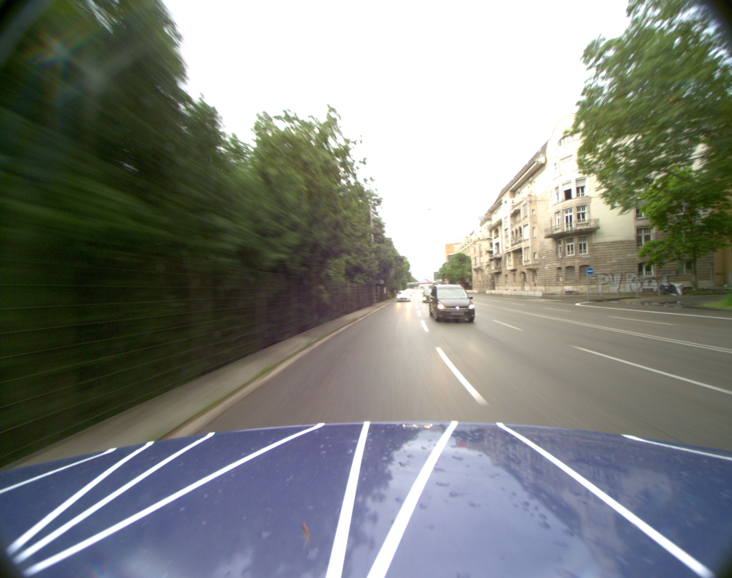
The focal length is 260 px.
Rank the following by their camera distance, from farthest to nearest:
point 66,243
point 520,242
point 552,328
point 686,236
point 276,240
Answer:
point 520,242, point 686,236, point 552,328, point 276,240, point 66,243

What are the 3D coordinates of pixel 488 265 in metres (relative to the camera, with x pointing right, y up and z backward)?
(30.37, 5.68, -64.51)

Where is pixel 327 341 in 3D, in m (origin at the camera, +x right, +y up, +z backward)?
(-1.21, -1.67, -8.21)

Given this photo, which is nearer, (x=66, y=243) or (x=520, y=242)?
(x=66, y=243)

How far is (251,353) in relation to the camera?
717 cm

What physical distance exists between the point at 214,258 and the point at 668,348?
35.1ft

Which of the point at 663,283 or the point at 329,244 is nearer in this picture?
the point at 329,244

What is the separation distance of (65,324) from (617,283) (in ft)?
137

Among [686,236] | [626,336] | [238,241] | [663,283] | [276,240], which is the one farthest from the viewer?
[663,283]

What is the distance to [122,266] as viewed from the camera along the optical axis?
10.1ft

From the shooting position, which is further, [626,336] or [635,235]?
[635,235]

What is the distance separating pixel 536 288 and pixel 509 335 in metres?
36.9

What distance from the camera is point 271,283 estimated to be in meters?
6.89

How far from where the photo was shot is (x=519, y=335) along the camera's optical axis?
350 inches

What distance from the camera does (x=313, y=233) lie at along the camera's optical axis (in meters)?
8.74

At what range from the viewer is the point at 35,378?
2727 millimetres

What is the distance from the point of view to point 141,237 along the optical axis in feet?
10.6

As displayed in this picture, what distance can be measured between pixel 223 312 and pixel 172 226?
4974 millimetres

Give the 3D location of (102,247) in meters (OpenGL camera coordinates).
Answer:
(-2.73, 0.43, -2.71)

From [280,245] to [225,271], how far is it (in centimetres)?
162

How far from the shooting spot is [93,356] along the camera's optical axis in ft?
11.5

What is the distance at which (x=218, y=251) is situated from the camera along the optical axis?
378 centimetres

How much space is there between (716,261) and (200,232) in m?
46.8
